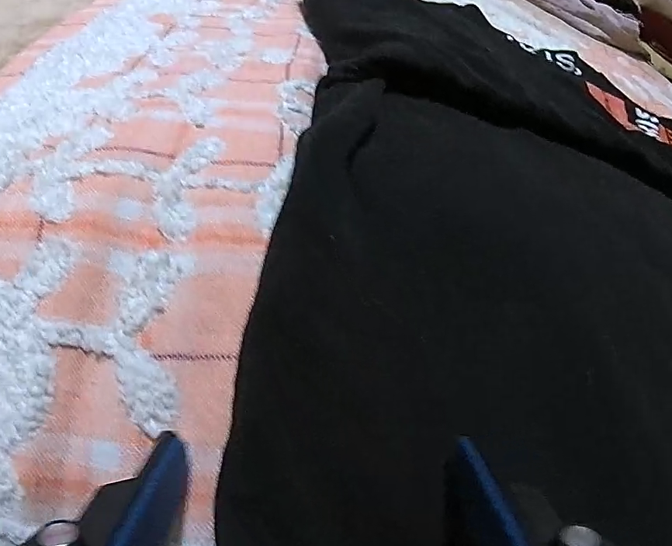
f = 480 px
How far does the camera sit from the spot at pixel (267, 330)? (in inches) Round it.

5 inches

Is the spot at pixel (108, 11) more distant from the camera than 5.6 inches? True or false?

true

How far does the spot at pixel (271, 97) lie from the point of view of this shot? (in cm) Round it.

21 centimeters

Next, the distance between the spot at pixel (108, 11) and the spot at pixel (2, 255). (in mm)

228 millimeters

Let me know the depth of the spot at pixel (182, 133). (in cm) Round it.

18 centimeters

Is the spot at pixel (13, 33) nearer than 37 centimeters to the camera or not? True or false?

true

